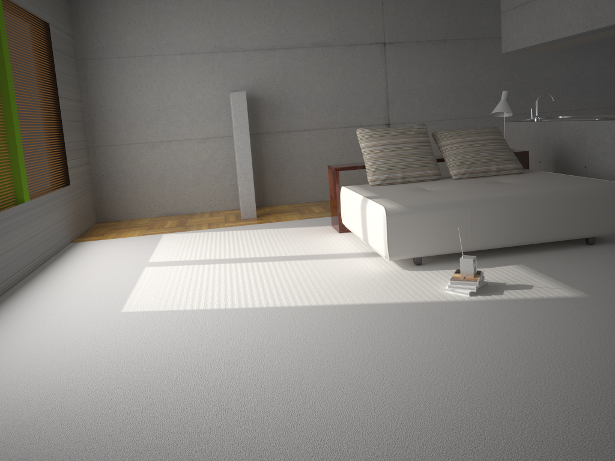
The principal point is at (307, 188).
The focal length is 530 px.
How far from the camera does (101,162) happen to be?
24.9ft

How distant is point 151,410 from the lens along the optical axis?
7.84ft

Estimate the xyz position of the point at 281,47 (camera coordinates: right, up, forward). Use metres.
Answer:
(-0.38, 2.07, 7.80)

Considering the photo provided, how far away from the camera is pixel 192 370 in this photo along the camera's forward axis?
2.76m

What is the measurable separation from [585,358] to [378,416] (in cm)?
112

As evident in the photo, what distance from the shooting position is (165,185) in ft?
25.5

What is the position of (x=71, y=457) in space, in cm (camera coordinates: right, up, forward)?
(-92, -106, 208)

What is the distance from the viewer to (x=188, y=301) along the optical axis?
12.7 feet

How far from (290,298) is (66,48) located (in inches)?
200

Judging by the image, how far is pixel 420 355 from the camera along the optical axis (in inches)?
108

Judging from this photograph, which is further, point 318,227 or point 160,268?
point 318,227

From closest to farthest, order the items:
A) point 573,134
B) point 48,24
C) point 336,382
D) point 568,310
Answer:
point 336,382, point 568,310, point 573,134, point 48,24

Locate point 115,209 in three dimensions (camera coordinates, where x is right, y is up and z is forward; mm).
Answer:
(-2781, -315, 7695)

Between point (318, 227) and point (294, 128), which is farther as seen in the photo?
point (294, 128)

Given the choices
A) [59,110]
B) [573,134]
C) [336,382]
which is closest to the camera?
[336,382]

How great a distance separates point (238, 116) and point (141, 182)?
6.31ft

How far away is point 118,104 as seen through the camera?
24.7 ft

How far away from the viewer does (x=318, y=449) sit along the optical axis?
2.02 meters

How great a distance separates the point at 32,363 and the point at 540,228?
3793 mm

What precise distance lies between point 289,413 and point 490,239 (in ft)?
8.62

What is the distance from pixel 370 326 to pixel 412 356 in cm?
45

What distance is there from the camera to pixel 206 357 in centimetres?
290

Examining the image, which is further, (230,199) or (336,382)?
(230,199)
